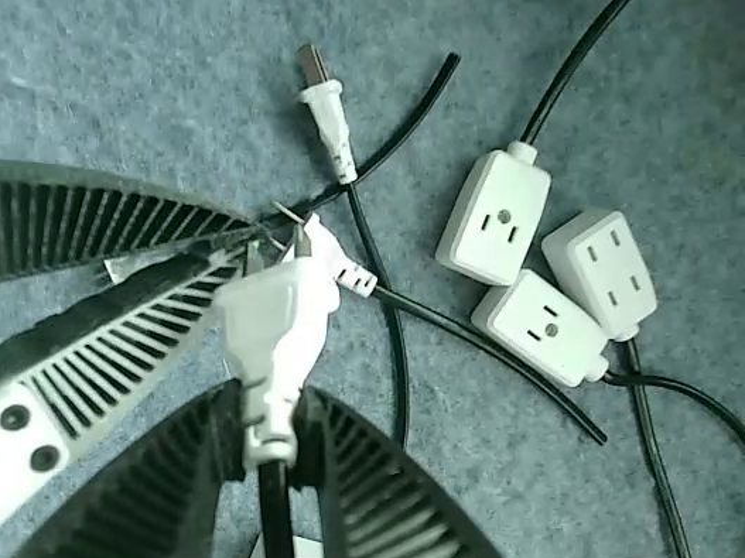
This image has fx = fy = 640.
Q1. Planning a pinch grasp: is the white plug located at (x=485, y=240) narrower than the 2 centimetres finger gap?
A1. No

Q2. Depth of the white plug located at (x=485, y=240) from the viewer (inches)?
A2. 9.8

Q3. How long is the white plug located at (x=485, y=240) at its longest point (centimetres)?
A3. 5.7

